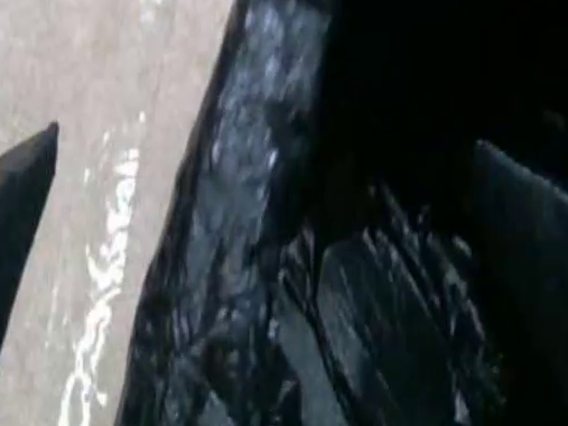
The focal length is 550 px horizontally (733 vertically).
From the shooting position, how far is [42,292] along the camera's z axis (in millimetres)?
344

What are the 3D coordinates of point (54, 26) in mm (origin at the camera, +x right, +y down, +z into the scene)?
(-164, -100, 373)

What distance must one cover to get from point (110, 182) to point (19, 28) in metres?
0.107

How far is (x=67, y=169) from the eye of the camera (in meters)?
0.362

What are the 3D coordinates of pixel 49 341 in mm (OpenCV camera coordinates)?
(-149, 62, 340)

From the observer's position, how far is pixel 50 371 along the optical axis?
338mm

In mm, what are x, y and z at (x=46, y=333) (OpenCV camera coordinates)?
(-151, 58, 340)

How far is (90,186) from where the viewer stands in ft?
1.186

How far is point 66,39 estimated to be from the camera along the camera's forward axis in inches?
14.70

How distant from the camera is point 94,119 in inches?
14.54

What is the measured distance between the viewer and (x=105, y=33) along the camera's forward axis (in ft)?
1.251

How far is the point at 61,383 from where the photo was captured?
0.338 m

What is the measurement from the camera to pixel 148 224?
1.209 ft
